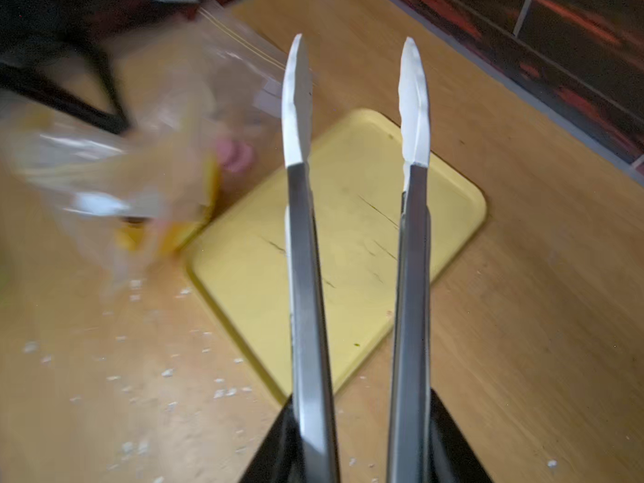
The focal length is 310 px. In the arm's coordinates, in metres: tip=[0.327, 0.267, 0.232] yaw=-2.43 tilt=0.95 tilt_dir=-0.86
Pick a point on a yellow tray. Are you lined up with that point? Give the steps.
Yellow tray: pixel (237, 267)
Spot straight below the gripper: (357, 405)
Error right in the image ≈ -0.136 m
Error up in the image ≈ 0.127 m
Image right, in the arm's axes = (cos(yaw), sin(yaw)) = (cos(-2.43), sin(-2.43)) = (-0.757, -0.653)
Image up, in the arm's axes = (-sin(yaw), cos(yaw)) = (0.653, -0.757)
Move = error right × image right + error up × image up = -0.136 × (-0.757, -0.653) + 0.127 × (0.653, -0.757) = (0.186, -0.007) m
Goal = tip + move = (0.327, 0.267) + (0.186, -0.007) = (0.513, 0.260) m
Length of the move = √(0.186² + (-0.007)²) = 0.186 m
Lined up (within 0.02 m)? 0.186 ≥ 0.02, so no
